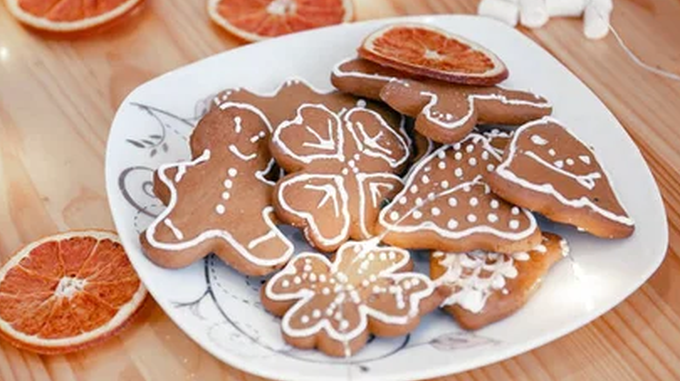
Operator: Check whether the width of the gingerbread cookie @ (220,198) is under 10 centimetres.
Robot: Yes
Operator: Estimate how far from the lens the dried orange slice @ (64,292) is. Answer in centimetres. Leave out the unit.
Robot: 68.2
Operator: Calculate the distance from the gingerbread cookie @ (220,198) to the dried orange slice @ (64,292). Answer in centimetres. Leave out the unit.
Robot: 8.1
